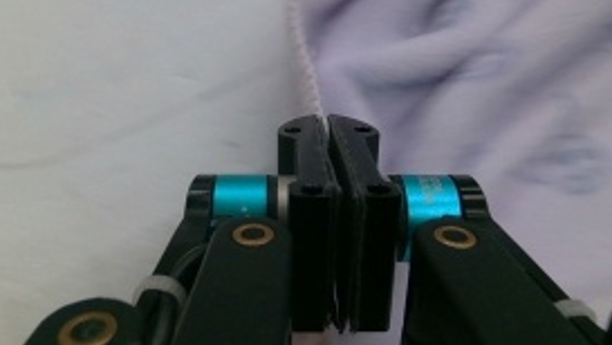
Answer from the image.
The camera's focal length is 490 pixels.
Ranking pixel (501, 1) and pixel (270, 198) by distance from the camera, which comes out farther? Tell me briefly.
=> The more distant is pixel (501, 1).
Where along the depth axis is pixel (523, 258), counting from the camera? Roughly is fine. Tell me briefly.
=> 3 inches, roughly.
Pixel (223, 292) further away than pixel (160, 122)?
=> no
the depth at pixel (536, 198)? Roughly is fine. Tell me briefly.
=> Pixel (536, 198) sits about 5 inches away.
